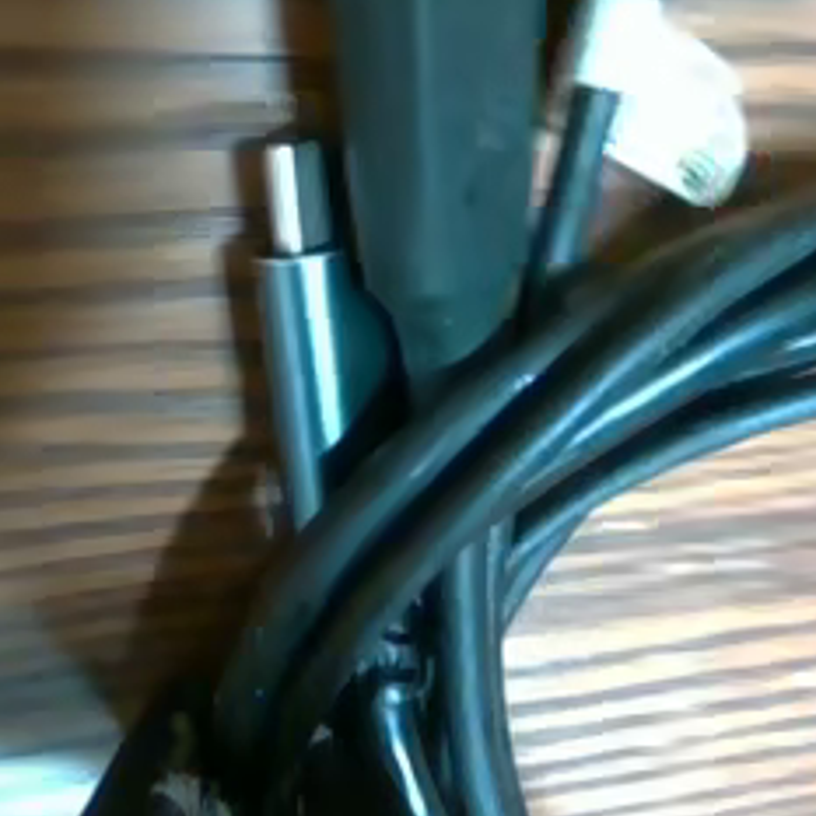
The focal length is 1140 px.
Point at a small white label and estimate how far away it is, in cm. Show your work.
Position in the image: (681, 124)
Edges: (607, 150), (705, 46)
Size in pixels = √((705 − 607)² + (150 − 46)²) = 143 px
Actual size ≈ 1.0 cm
Distance = focal length × actual size ÷ size in pixels = 1140 × 1.0 ÷ 143 = 8.0 cm
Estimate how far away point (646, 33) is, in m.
0.078
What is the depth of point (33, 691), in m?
0.092
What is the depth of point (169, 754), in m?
0.079
